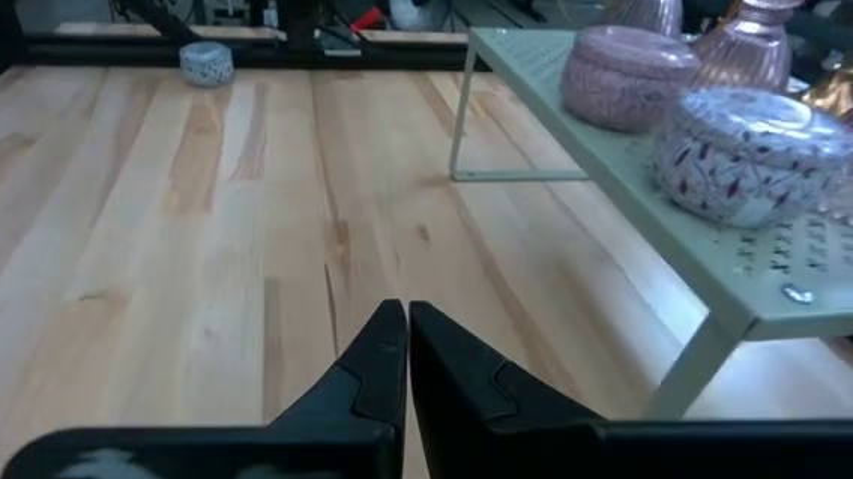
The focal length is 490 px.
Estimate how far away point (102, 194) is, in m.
0.410
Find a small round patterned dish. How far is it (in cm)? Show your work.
Position in the image: (203, 57)
Endpoints: (180, 64), (232, 64)
Size in pixels = 232 - 180 = 52 px
Actual size ~ 5.9 cm
Distance from the camera = focal length * actual size / size in pixels = 490 * 5.9 / 52 = 55.6 cm
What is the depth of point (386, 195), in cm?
43.8
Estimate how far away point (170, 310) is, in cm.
31.8
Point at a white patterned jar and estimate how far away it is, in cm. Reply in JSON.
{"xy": [751, 153], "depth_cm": 17.2}
